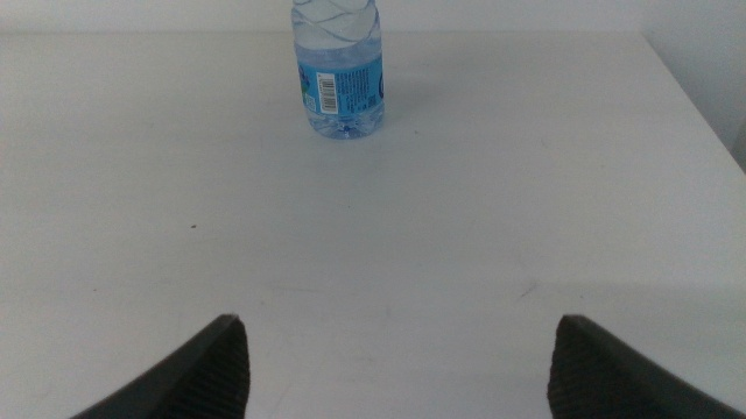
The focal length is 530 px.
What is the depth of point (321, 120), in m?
0.41
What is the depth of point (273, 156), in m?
0.41
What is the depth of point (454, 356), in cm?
26.1
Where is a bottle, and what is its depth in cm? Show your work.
Location: (335, 23)
Edges: (299, 70), (381, 66)
Size in pixels = sqrt((381 - 299)**2 + (70 - 66)**2) = 82 px
True size ~ 6.2 cm
Distance = focal length * true size / size in pixels = 530 * 6.2 / 82 = 40.1 cm
